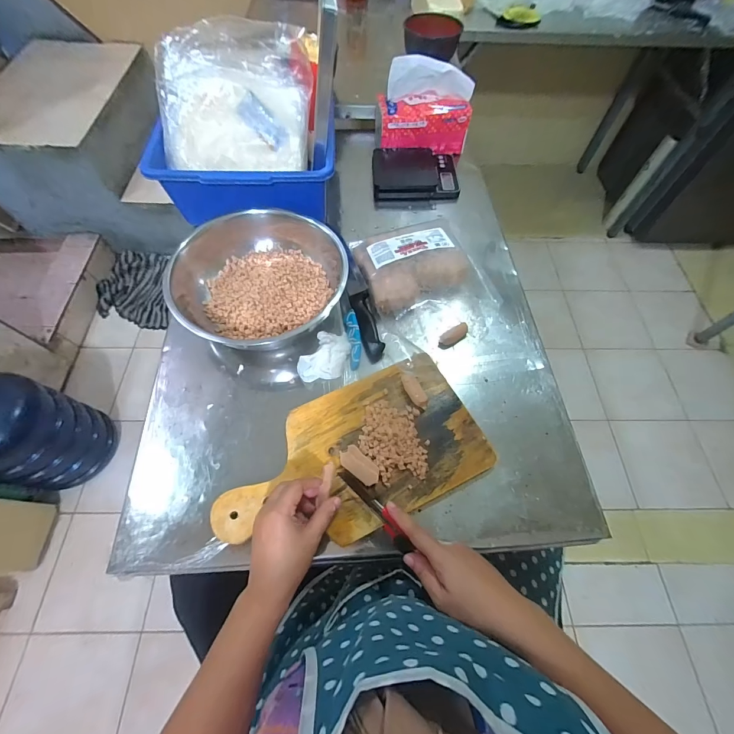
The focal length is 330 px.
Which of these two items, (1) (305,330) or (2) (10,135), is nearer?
(1) (305,330)

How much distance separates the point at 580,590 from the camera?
42.36 inches

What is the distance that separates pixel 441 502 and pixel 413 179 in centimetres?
62.4

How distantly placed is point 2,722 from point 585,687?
135.6 centimetres

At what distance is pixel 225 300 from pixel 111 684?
107.3 centimetres

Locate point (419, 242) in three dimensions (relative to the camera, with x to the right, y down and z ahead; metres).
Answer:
(0.090, -0.212, 0.562)

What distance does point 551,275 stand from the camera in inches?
62.11

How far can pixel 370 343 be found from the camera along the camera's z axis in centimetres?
50.7

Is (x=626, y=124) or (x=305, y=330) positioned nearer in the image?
(x=305, y=330)

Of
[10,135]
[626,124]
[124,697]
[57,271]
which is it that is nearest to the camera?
[124,697]

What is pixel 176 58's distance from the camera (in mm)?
523

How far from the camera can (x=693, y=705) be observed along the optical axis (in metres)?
0.933

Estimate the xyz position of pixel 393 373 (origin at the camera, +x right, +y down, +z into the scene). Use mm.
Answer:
(40, 10, 486)

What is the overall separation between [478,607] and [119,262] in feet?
5.967

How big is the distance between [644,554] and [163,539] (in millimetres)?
1313

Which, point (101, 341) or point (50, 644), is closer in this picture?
point (50, 644)

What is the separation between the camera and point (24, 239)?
1477mm

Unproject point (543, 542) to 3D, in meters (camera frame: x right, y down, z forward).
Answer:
(0.215, 0.213, 0.403)

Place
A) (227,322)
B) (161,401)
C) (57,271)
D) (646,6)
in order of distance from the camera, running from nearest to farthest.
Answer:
(161,401) < (227,322) < (646,6) < (57,271)

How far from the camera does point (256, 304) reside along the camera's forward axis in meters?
0.519

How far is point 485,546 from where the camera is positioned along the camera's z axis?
39.4 cm

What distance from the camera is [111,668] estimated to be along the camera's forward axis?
86.9 centimetres

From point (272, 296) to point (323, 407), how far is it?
0.198 meters
